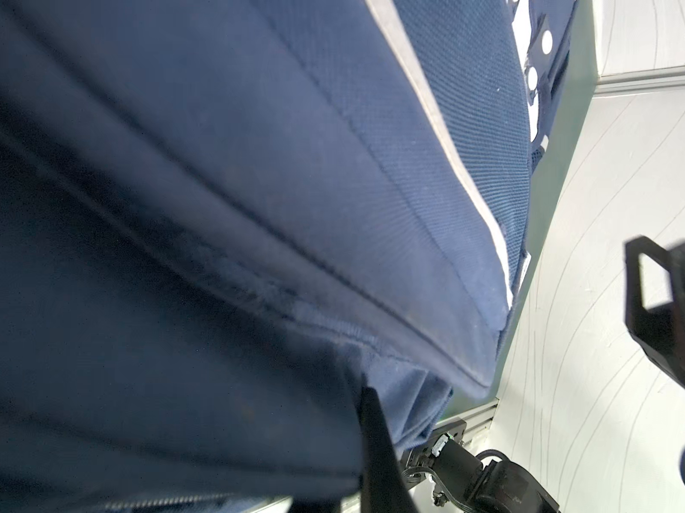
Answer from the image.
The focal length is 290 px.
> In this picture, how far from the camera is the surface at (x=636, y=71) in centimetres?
Approx. 60.1 centimeters.
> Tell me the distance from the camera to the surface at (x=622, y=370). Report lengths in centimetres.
Approx. 54.8 centimeters.
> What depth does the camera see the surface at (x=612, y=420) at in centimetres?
Approx. 54.4 centimeters.
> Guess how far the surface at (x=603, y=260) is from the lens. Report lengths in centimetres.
Approx. 59.9 centimeters.
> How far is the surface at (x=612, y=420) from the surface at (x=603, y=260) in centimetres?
Approx. 29.0 centimeters.
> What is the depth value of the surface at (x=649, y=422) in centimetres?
Approx. 51.4 centimeters.
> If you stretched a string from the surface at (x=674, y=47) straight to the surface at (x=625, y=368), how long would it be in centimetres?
Approx. 58.5 centimeters.
